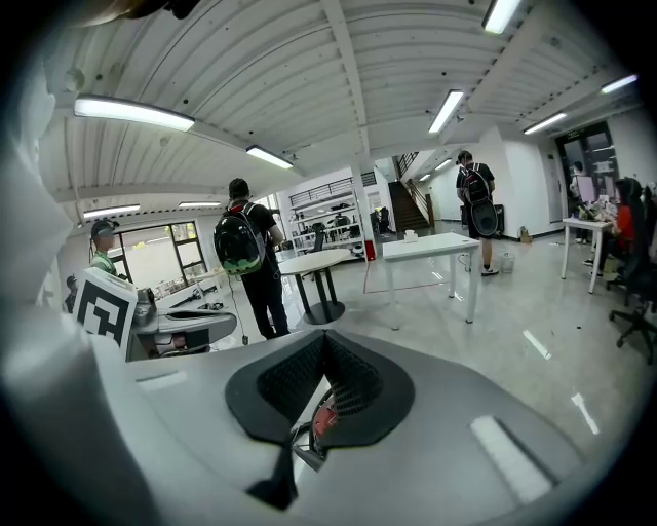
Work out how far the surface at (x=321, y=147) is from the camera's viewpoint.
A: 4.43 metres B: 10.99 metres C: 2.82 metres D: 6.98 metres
C
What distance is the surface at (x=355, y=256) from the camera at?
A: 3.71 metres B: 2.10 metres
A
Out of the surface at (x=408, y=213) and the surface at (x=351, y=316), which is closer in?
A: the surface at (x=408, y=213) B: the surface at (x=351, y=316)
B
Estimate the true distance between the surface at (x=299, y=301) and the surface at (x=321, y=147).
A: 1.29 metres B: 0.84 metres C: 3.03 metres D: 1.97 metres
C
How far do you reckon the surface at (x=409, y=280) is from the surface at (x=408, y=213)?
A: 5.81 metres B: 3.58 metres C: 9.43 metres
B
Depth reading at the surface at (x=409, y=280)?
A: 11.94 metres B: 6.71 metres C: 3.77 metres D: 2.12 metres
D
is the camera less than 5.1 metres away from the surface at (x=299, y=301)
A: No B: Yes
B
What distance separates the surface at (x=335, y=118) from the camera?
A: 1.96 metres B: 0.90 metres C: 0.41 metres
A
